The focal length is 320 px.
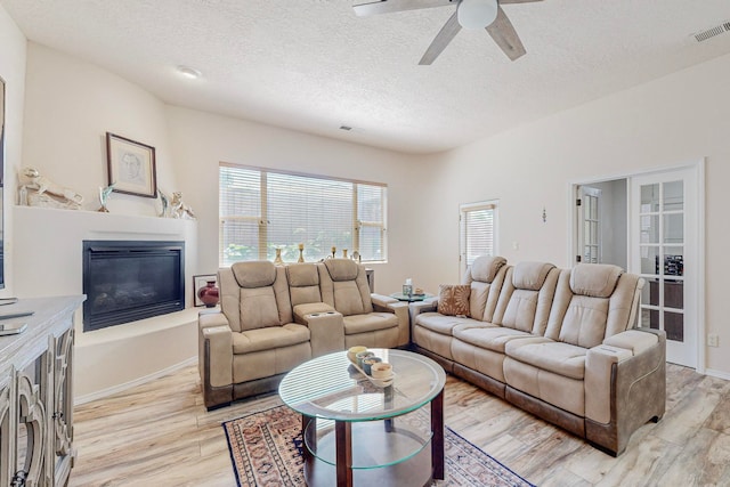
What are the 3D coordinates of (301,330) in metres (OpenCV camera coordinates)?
(-0.58, 0.79, 2.92)

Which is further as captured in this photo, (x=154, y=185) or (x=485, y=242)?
(x=485, y=242)

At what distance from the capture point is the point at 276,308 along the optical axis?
3.25 m

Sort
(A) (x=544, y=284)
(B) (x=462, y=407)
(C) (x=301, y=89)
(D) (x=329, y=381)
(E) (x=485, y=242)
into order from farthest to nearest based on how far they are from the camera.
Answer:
(E) (x=485, y=242), (C) (x=301, y=89), (A) (x=544, y=284), (B) (x=462, y=407), (D) (x=329, y=381)

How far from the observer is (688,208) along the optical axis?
10.5 ft

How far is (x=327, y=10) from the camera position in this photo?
2.31 meters

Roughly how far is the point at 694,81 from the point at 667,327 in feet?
8.11

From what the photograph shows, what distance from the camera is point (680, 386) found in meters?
2.80

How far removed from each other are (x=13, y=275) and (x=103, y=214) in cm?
74

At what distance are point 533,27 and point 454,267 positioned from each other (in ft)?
12.5

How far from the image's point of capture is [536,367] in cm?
229

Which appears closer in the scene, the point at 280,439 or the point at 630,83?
the point at 280,439

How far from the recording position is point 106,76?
3121 mm

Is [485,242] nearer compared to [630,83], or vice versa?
[630,83]

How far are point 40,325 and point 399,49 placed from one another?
2.95 m

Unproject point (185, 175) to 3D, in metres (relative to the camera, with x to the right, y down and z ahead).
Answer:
(-2.25, -0.86, 4.00)

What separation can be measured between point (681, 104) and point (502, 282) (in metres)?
2.49

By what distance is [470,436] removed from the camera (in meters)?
2.11

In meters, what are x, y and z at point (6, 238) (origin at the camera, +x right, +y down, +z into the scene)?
(-2.58, -0.03, 2.30)

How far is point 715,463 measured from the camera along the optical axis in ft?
5.96

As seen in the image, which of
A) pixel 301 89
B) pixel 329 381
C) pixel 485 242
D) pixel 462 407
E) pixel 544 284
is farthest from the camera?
pixel 485 242

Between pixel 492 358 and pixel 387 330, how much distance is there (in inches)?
44.6

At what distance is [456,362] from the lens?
9.75 feet
